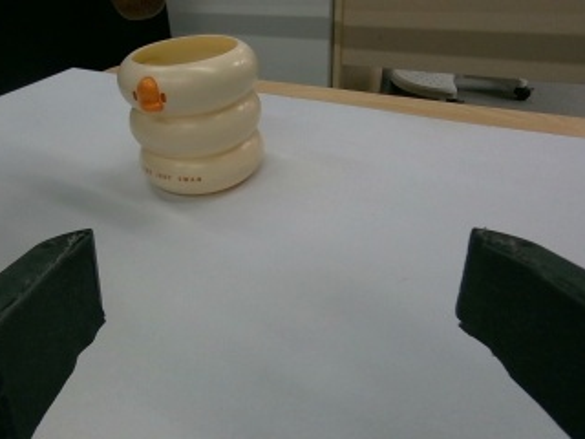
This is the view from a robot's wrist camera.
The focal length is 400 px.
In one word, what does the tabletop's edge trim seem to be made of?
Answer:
Wood
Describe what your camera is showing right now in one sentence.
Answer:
A cream cup shaped like stacked rings, with an orange duck-like beak, stands on a white table beyond my two dark gripper fingers.
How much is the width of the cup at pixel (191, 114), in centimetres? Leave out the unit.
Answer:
9.7
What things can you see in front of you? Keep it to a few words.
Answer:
A cream ringed cup, a white tabletop, gripper fingers
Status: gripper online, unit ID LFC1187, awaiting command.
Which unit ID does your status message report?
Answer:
LFC1187
